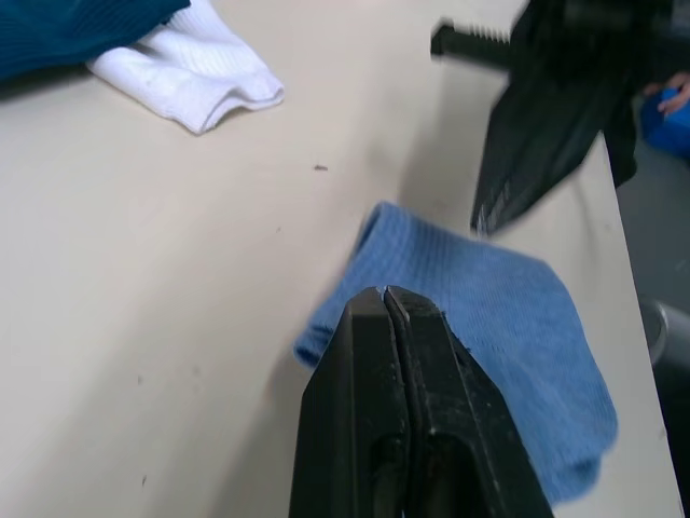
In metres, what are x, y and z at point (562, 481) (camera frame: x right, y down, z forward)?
(0.064, 0.067, 0.126)

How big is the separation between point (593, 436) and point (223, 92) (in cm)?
22.0

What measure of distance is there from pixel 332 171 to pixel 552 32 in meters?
0.11

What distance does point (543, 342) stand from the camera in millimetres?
160

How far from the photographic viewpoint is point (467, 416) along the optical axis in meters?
0.06

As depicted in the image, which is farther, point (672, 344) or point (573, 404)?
point (672, 344)

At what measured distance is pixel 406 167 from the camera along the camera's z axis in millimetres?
225

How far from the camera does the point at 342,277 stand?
0.16 m

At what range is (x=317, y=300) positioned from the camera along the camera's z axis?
0.16m

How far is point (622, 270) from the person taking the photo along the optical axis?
0.686 ft

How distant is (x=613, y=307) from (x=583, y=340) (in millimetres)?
43

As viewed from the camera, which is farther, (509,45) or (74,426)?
(509,45)

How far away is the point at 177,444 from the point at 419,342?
90 millimetres

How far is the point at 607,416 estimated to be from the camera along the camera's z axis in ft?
0.48

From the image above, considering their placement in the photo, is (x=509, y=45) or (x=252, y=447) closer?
(x=252, y=447)

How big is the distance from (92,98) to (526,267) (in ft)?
0.72

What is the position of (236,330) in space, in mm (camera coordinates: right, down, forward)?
(-39, 25, 148)

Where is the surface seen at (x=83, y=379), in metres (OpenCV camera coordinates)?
(-0.080, 0.037, 0.128)

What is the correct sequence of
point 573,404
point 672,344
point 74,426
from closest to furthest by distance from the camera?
point 74,426, point 573,404, point 672,344

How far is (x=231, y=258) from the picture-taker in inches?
6.58

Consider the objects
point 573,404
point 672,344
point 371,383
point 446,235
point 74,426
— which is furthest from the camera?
point 672,344

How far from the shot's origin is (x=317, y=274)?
6.71 inches

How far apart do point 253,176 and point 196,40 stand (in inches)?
4.27
